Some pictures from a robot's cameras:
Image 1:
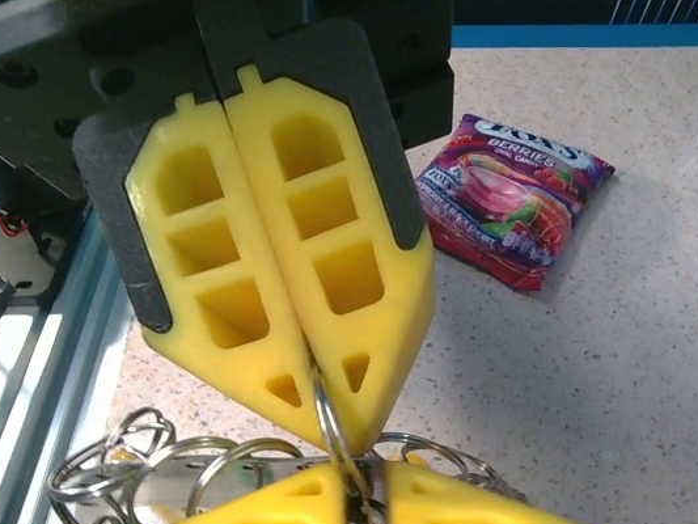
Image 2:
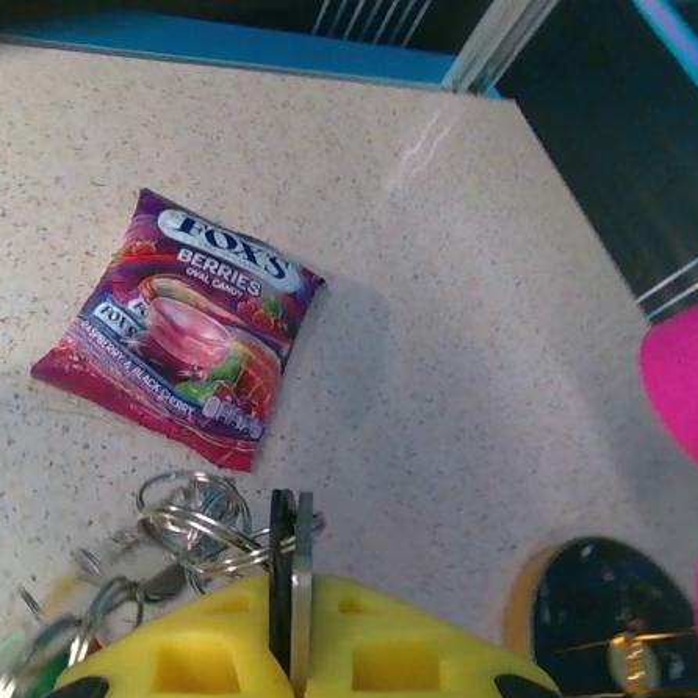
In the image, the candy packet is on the left.
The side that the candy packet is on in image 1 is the right.
